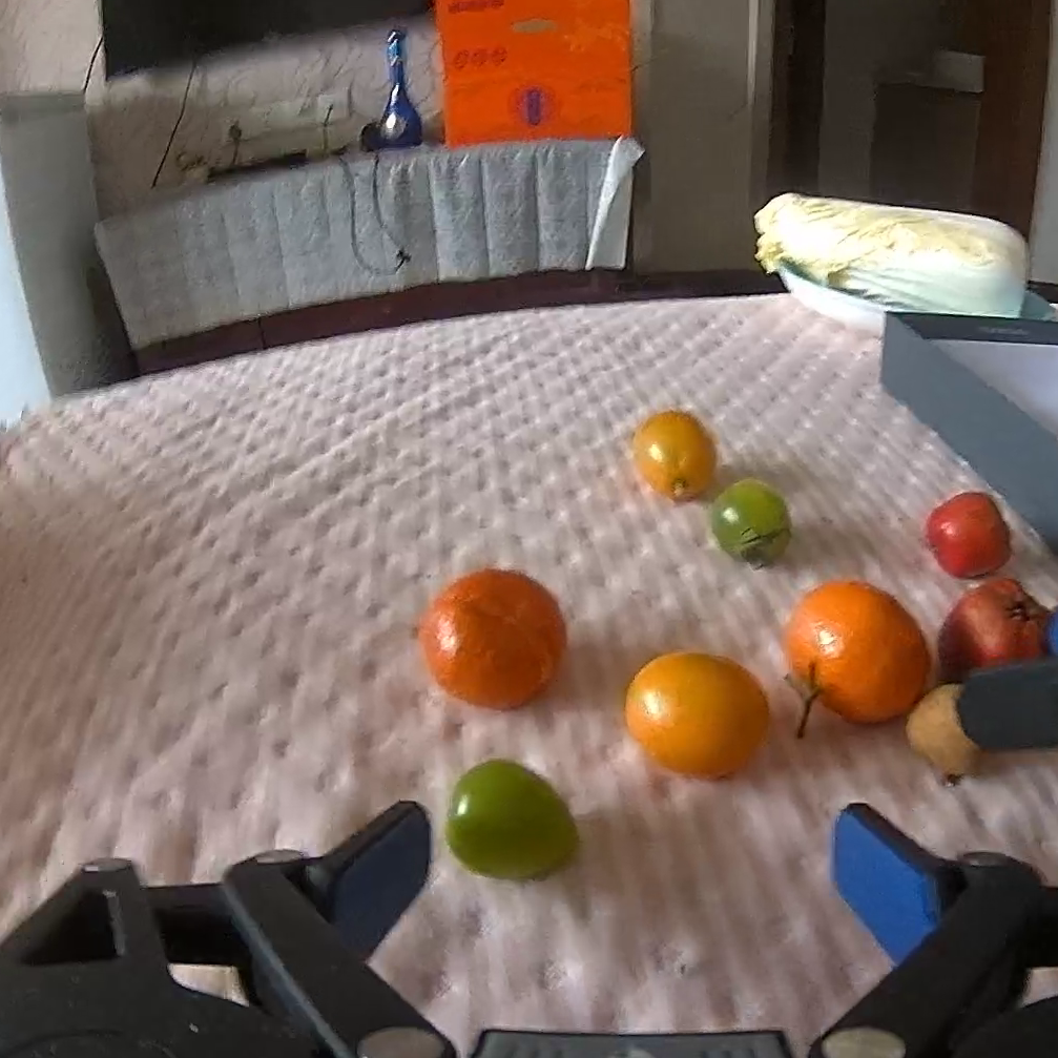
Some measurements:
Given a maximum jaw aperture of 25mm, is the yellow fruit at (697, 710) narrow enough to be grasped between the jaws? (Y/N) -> N
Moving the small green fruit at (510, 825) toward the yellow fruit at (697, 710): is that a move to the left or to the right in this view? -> right
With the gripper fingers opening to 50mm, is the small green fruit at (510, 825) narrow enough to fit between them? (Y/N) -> Y
